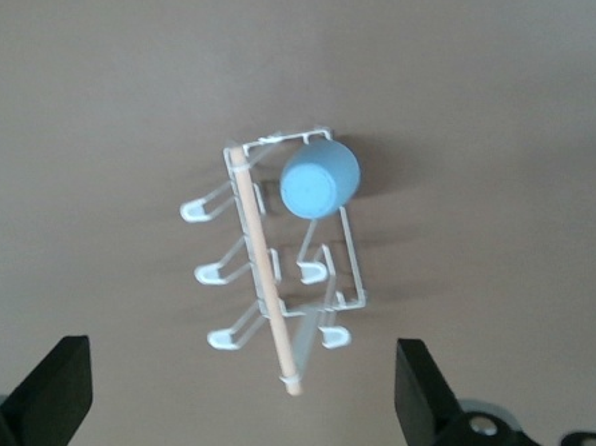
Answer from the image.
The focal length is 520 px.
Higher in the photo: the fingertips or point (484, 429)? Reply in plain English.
In the photo, the fingertips appear higher than point (484, 429).
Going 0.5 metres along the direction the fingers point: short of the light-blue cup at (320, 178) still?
No
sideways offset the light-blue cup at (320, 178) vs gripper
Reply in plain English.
The TCP must translate sideways to align with the light-blue cup at (320, 178), by 51 millimetres right.
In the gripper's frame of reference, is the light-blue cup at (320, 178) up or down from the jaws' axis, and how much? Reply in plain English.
The TCP, moving up or down in the end effector's frame to center on the light-blue cup at (320, 178), needs to go 31 millimetres up.
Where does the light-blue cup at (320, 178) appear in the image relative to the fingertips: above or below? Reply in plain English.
In the image, the light-blue cup at (320, 178) is above the fingertips.
